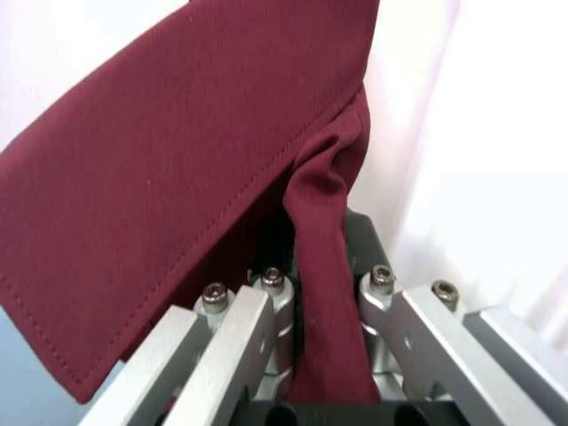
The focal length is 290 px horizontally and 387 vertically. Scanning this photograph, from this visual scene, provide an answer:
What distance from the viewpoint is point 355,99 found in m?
0.130

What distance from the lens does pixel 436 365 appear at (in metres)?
0.069

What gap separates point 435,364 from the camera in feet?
0.228
